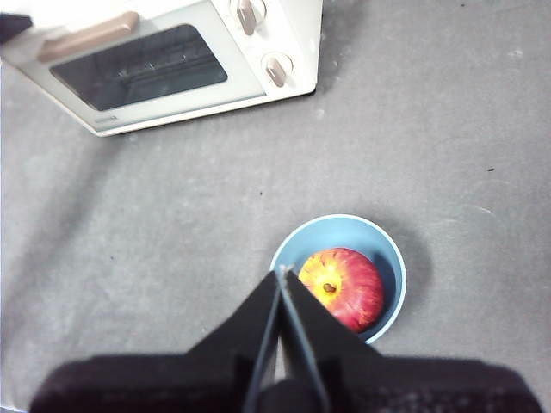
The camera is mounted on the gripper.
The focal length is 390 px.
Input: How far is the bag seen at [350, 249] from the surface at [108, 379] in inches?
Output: not in view
